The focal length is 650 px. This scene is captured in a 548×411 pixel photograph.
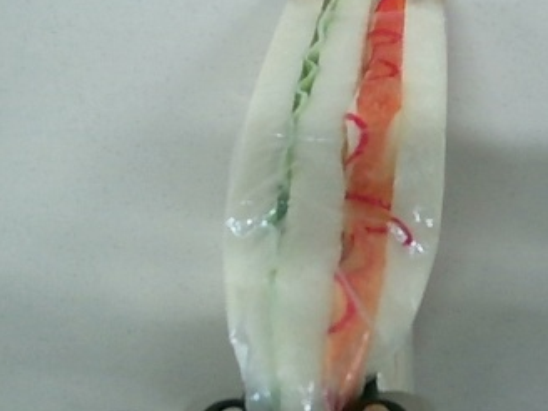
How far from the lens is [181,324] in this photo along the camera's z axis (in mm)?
240

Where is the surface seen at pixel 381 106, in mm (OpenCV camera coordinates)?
(24, -23, 144)

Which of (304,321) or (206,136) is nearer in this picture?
(304,321)

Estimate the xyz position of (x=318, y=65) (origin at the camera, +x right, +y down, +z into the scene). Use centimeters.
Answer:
(1.1, -3.4, 15.7)

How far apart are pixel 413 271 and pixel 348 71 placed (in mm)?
51

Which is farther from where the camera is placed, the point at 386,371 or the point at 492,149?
the point at 492,149

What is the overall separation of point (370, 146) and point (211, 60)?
0.299 ft

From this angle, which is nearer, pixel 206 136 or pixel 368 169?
pixel 368 169

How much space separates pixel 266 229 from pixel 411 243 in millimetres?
30

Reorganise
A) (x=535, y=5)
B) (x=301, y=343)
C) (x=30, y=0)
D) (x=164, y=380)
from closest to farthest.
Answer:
1. (x=301, y=343)
2. (x=535, y=5)
3. (x=30, y=0)
4. (x=164, y=380)

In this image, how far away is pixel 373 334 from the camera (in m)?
0.128

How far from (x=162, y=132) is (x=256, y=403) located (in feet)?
0.392

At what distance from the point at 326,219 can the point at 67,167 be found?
0.127 m

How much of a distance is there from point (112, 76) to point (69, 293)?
7.9 cm

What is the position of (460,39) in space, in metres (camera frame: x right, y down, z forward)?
(0.060, -0.054, 0.200)

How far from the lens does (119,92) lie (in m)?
0.220

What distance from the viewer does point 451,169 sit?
212 millimetres

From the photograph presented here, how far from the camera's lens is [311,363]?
12.3 centimetres

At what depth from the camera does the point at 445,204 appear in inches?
8.48

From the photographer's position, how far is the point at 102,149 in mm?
226

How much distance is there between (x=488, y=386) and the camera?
0.762 ft

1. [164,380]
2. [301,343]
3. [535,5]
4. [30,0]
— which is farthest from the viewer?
[164,380]

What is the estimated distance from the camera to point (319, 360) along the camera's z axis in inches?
4.85
